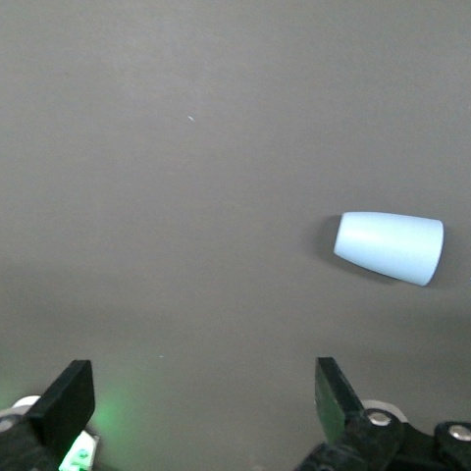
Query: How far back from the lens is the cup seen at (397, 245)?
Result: Maybe 41.8 cm.
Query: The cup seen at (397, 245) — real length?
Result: I'd guess 11.0 cm.
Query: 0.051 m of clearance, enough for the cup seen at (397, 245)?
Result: no
